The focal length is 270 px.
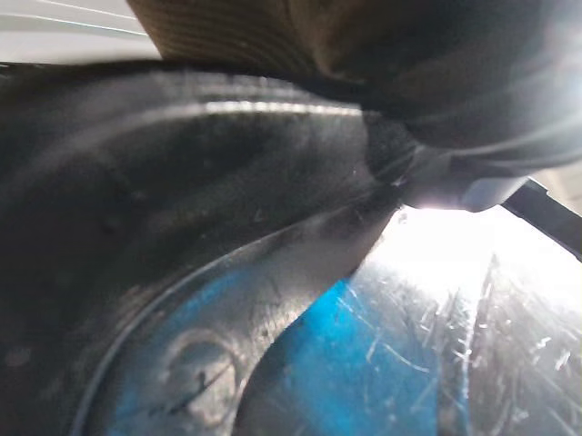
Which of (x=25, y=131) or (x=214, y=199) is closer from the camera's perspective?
(x=25, y=131)

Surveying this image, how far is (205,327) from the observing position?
9.4 cm

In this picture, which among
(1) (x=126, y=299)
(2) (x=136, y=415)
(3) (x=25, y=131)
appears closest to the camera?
(3) (x=25, y=131)

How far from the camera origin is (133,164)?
56mm

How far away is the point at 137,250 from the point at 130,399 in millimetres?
49

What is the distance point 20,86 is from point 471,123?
91 millimetres

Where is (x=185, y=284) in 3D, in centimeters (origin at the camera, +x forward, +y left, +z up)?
(7.6, 3.1, -1.6)

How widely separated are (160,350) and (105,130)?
6.4cm

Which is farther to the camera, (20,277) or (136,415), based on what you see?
(136,415)

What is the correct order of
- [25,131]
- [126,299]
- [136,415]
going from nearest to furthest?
[25,131], [126,299], [136,415]

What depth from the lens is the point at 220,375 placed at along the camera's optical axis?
0.102 m

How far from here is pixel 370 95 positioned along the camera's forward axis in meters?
0.066

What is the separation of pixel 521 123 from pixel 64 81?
3.55 inches

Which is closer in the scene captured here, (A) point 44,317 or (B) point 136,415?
(A) point 44,317

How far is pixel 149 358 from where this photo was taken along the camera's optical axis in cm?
8.0

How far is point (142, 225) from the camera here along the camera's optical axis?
6.2cm

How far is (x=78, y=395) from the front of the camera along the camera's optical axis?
6.1 centimetres

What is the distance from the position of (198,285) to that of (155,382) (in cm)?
3.4

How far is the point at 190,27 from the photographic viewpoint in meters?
0.054

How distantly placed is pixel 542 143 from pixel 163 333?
0.108m

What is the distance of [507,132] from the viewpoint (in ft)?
0.231

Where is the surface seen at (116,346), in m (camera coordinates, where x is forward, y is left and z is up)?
(0.069, 0.045, -0.030)

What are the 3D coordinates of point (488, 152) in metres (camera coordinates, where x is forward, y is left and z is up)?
(0.079, -0.054, 0.021)
